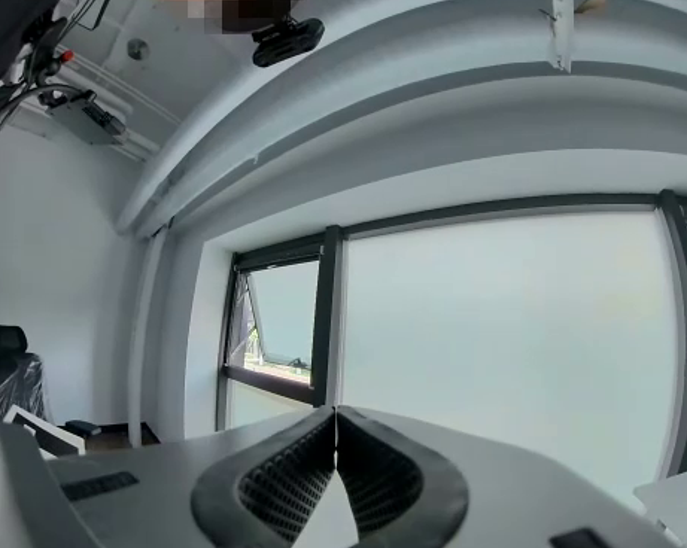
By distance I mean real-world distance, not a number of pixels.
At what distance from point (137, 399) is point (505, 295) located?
2.523m

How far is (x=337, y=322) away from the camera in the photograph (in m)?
1.058

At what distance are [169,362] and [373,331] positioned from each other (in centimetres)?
155.5

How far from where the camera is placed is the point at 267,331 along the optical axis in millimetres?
1581

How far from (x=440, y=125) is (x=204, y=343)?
1.728 meters

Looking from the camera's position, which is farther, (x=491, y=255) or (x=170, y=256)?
(x=170, y=256)

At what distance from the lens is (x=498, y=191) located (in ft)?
2.486

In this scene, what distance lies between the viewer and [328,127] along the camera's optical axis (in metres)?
0.836

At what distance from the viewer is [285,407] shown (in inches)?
44.68

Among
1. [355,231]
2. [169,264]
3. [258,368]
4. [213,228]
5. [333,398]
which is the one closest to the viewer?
[333,398]

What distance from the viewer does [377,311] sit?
3.338 feet

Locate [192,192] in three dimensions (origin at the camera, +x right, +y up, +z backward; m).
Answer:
(-0.845, 0.477, -1.107)

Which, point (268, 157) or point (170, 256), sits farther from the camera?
point (170, 256)

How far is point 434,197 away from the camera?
2.820ft

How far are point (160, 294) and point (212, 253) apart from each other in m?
0.778

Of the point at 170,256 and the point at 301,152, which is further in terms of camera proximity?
the point at 170,256

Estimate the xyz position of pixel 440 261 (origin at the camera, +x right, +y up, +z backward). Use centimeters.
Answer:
(41.7, 5.8, -93.6)

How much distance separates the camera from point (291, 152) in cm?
96.5

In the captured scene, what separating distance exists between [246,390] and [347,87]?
1.687 metres

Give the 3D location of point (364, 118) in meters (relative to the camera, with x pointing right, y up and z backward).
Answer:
(0.083, 0.599, -0.784)

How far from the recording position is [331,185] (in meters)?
0.898

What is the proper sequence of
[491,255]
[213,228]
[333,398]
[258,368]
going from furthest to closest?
1. [258,368]
2. [213,228]
3. [333,398]
4. [491,255]

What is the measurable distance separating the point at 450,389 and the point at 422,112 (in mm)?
1062
